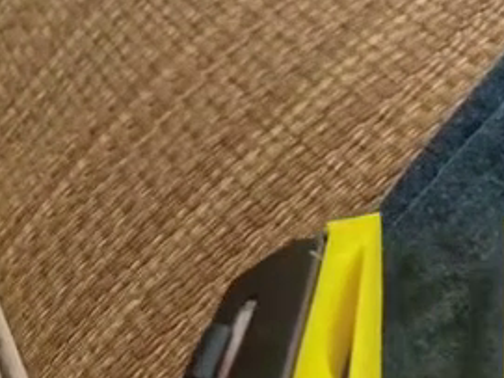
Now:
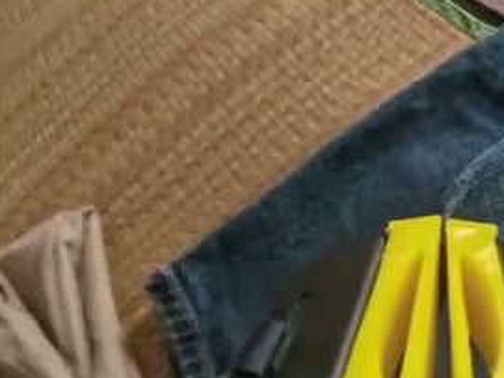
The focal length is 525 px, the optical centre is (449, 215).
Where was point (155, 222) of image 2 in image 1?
[25, 147]
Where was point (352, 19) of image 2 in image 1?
out of view
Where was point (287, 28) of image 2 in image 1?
out of view
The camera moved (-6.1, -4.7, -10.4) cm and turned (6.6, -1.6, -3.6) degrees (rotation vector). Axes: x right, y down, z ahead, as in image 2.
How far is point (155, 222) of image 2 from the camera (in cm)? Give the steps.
In image 1: (25, 147)
Lens distortion: too large to triangulate
Estimated depth ≈ 50.2 cm
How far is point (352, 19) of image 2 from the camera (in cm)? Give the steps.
In image 1: out of view, so can't triangulate
Estimated depth ≈ 59.3 cm
